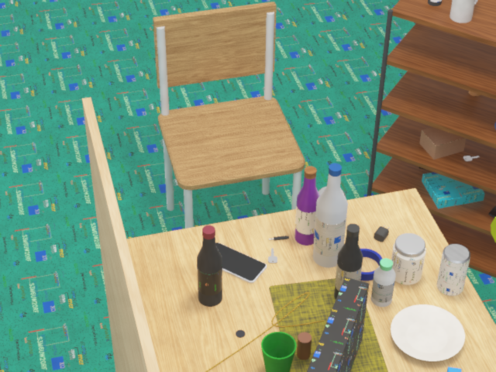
Q1. So is the cylinder @ [304, 346] further from the camera than 500 centimetres, would you say?
A1. No

Q2. In this picture, how far from the camera is the plate @ [428, 332]? Don't use digits.
A2. Two hundred forty-one centimetres

Q3. Between the bottle @ [306, 208] and the spot at [78, 360], what's closest to the camera?
A3. The bottle @ [306, 208]

Q4. What's the depth to the cup @ [278, 351]? Don't use digits.
A4. Two hundred thirty-three centimetres

